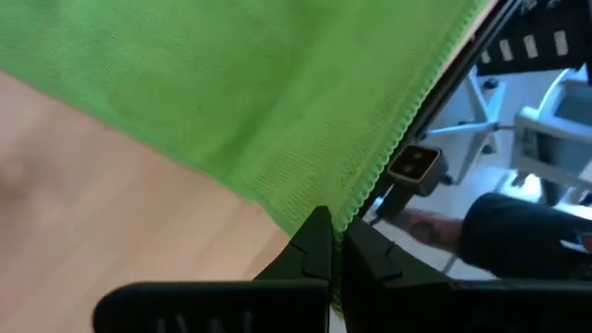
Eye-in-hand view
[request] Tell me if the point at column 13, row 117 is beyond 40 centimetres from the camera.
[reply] No
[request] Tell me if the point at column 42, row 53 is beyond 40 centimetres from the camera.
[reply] No
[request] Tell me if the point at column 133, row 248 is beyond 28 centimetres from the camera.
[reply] No
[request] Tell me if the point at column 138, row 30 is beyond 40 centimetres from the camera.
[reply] No
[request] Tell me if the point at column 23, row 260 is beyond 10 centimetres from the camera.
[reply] Yes
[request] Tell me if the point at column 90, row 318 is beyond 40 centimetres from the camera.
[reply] No
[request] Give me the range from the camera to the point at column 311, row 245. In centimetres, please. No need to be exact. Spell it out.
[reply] Seven centimetres
